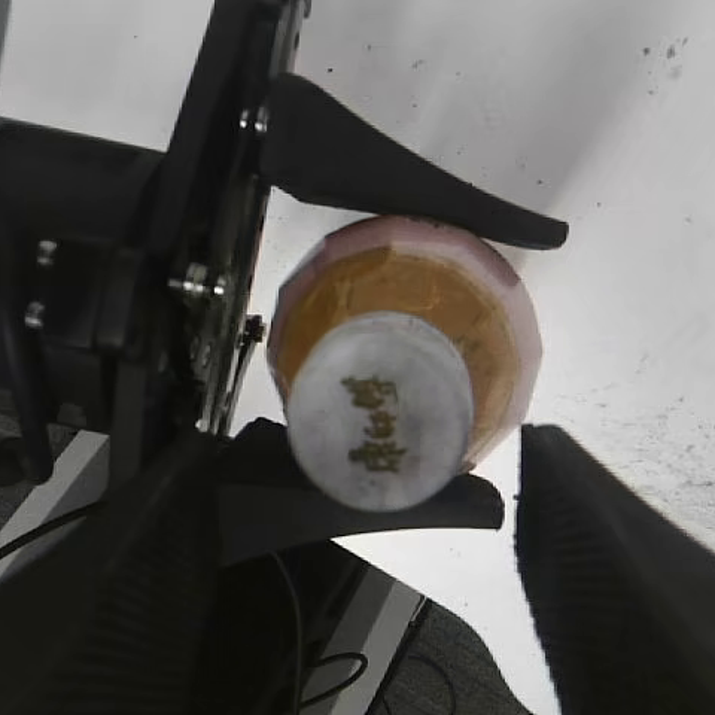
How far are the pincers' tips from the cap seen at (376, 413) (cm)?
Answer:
1.7 cm
